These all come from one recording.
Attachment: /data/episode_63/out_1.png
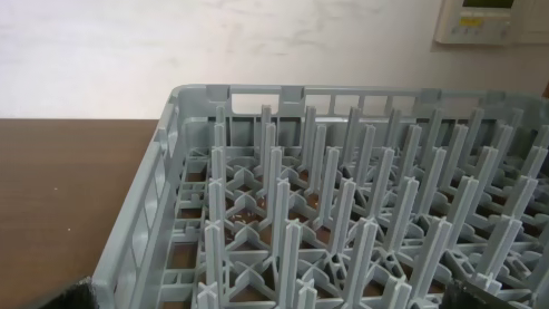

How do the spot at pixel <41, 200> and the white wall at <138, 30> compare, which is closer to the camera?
The spot at pixel <41, 200>.

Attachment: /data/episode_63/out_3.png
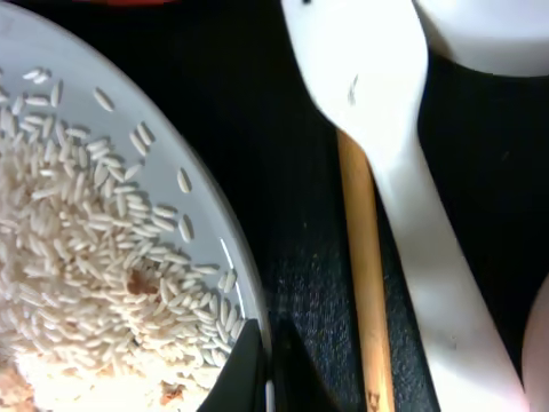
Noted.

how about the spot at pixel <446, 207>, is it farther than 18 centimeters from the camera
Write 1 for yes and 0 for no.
0

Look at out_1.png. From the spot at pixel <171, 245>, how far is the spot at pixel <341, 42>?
42.8 centimeters.

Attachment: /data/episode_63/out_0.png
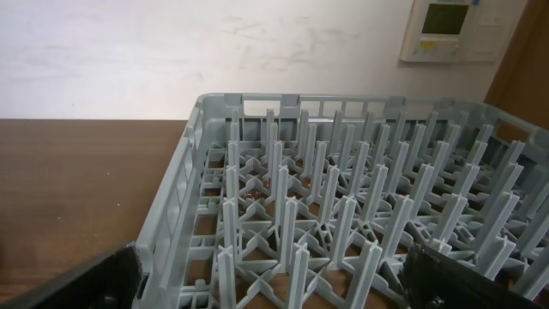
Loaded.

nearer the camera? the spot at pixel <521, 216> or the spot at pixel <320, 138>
The spot at pixel <521, 216>.

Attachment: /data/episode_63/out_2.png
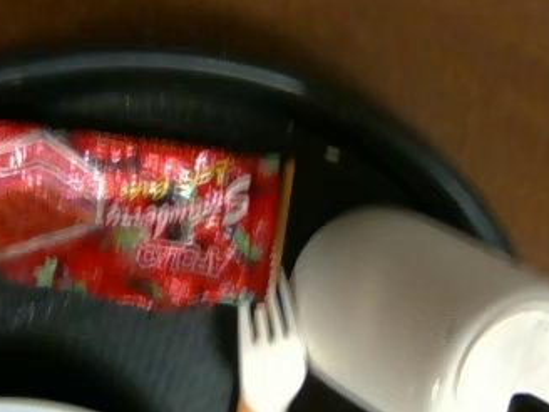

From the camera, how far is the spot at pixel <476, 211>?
22.1 centimeters.

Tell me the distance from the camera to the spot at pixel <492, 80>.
24.3 centimeters.

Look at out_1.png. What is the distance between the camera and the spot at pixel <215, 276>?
24.0 centimeters.

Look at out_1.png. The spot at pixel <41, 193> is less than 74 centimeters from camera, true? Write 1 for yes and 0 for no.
1

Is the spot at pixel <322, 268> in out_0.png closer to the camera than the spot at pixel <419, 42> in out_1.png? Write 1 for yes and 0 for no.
1

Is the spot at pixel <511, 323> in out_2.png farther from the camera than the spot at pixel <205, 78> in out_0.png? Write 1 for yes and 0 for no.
0

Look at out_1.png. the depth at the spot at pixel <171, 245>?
33.2 centimeters.

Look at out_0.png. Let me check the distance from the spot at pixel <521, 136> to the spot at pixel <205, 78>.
55.4 centimeters.

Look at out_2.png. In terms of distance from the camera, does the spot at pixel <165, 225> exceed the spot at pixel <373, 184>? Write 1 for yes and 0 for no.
0

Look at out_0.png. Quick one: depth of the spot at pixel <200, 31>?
53.2 centimeters.

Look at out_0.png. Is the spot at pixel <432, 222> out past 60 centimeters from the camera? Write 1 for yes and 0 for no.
0

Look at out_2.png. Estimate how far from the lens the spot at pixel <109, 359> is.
19.6 centimeters.

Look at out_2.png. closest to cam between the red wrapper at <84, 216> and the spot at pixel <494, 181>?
The red wrapper at <84, 216>.

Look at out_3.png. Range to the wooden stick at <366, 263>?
9.6 centimeters.

